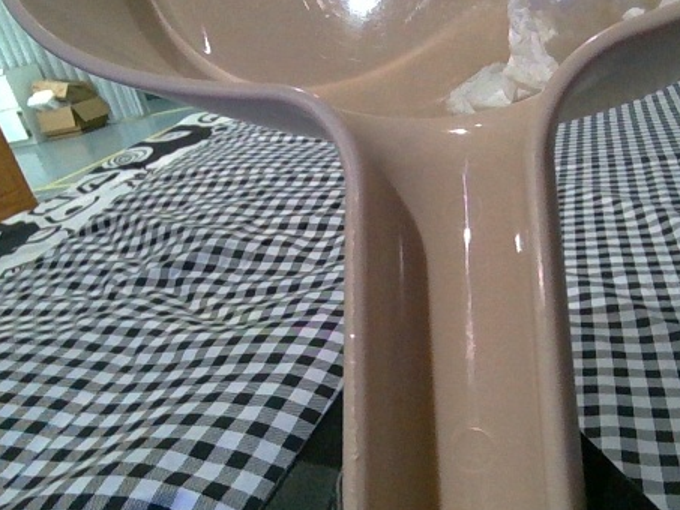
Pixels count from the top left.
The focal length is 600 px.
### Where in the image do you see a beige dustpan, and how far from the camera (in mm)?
(455, 354), 86 mm

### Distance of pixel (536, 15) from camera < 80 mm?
No

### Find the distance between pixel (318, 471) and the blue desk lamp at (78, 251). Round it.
Not in this picture

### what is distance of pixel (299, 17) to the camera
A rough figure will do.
180 mm

